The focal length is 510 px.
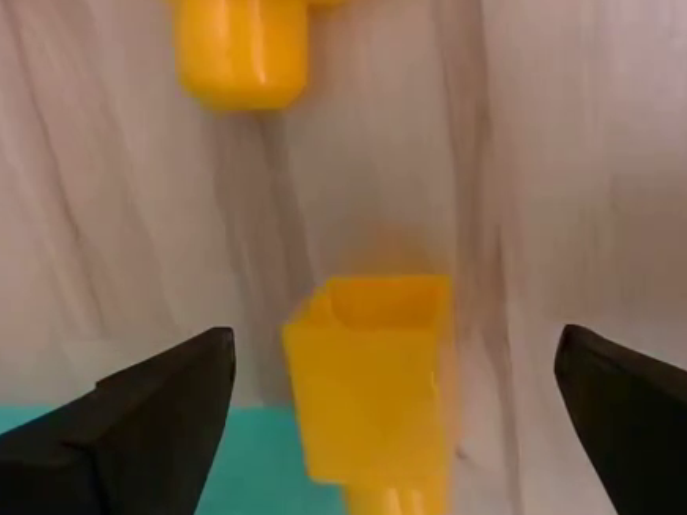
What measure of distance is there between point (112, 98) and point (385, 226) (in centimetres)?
8.0

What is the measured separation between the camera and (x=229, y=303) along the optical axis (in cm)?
14.6

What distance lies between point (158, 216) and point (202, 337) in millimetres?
58

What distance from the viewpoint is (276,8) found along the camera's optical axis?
0.097 metres

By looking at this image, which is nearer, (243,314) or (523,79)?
(523,79)

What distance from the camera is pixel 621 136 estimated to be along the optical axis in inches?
4.13

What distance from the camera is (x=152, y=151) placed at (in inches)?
5.40

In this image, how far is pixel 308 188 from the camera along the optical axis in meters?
0.128

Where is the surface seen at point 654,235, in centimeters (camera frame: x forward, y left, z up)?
(10.9, -6.7, 0.5)

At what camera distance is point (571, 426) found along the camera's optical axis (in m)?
0.128

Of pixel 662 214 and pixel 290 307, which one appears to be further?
pixel 290 307

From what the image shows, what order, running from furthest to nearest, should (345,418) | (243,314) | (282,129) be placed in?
(243,314), (282,129), (345,418)

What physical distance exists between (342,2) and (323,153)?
0.033 metres

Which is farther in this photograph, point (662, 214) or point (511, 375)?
point (511, 375)

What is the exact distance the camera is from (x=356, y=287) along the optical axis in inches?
4.76

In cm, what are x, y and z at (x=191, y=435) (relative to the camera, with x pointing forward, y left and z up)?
(8.4, 2.5, -2.9)

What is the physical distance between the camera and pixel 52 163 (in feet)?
0.485

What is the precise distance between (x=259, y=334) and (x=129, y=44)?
83mm

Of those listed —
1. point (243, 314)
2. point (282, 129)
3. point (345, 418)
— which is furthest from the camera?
point (243, 314)

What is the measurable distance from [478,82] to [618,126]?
3.0cm

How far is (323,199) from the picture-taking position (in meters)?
0.128

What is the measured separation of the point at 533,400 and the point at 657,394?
0.056 m

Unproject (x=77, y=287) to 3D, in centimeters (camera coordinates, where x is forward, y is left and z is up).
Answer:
(16.0, 8.3, -0.9)
